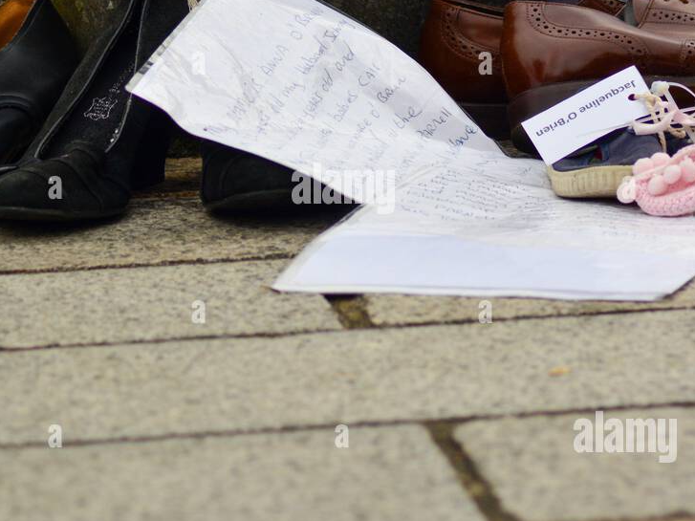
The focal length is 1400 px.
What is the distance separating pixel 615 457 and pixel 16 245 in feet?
3.49

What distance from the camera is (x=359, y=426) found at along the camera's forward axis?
1409 mm

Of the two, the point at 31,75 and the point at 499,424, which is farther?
the point at 31,75

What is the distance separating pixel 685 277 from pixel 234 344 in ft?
1.93

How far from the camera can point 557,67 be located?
235 centimetres

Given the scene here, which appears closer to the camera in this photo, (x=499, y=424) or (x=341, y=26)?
(x=499, y=424)

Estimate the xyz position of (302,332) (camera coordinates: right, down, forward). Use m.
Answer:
(-0.05, 0.09, 1.66)

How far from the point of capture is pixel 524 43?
2.37 metres

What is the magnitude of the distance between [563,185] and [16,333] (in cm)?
89

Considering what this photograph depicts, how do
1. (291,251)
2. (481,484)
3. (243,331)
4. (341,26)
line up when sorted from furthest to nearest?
(341,26) → (291,251) → (243,331) → (481,484)

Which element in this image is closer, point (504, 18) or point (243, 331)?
point (243, 331)

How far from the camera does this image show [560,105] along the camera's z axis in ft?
7.39

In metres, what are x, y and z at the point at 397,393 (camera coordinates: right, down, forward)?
(0.05, 0.14, 1.48)

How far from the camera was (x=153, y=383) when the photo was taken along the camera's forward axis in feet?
5.00

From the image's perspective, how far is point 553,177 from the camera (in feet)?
7.17

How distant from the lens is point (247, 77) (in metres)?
2.19

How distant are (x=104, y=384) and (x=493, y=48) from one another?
1.26m

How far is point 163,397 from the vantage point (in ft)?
4.88

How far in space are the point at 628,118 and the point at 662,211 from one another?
0.76ft

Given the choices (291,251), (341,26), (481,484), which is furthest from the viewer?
(341,26)

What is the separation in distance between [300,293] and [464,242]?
260 millimetres

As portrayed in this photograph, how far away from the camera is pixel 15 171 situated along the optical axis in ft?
6.81

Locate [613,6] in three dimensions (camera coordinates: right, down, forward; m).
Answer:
(0.48, -0.46, 2.51)
